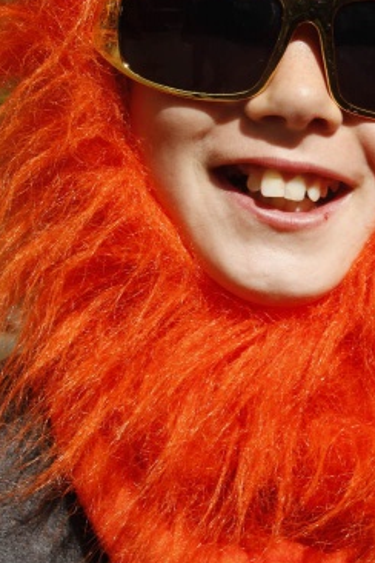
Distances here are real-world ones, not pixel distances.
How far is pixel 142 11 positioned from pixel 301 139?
0.70 feet

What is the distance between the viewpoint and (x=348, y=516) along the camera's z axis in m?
1.16

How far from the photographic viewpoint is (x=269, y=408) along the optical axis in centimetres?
115

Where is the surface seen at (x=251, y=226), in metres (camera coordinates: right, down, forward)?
(0.07, -0.06, 1.13)

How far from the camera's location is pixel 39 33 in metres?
1.18

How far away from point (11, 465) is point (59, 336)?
144mm

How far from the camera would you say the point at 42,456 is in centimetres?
117

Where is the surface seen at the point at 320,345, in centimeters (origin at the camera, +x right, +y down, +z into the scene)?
(14, 7, 117)

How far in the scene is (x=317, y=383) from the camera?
117 cm

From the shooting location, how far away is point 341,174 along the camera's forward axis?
1145 millimetres

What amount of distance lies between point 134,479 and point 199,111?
1.26ft

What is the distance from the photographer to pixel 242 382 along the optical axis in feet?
3.78

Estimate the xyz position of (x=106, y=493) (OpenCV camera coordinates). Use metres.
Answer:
(-0.08, 0.21, 1.14)

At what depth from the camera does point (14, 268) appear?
119 centimetres

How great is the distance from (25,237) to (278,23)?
0.37 metres

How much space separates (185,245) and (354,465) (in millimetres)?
287

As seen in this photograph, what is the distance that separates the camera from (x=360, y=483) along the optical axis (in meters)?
1.14

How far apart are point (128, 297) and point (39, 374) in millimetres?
123
